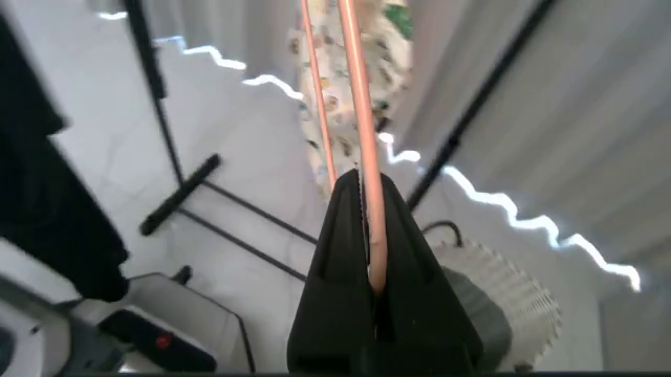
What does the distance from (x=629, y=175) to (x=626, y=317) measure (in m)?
0.590

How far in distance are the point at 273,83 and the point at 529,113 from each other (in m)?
1.100

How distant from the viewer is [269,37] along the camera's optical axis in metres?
1.380

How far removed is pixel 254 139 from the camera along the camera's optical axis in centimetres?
141.4

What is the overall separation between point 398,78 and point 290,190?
0.966 metres

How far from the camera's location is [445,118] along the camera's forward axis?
47.08 inches

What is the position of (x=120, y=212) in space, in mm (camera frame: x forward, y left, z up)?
(1131, 733, -77)

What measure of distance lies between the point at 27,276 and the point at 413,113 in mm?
1333

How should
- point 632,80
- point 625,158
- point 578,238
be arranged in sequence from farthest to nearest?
point 578,238
point 625,158
point 632,80

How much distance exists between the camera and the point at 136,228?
1.112 metres

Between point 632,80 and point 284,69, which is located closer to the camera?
point 632,80

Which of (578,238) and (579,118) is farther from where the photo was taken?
(578,238)

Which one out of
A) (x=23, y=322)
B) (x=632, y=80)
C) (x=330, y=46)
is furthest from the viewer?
(x=632, y=80)

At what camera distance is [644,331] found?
3.760 feet

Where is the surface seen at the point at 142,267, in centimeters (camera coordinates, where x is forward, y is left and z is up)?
(104.6, 60.8, -24.5)

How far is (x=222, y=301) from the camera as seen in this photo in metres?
1.046

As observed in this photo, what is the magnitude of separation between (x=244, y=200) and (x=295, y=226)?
21.2 centimetres

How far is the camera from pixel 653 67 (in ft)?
2.640

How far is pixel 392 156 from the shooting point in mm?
1471

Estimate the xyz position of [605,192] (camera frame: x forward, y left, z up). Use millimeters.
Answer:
(1084, -876, -9)

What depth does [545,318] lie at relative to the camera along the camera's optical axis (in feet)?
2.568

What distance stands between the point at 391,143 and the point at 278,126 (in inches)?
19.57
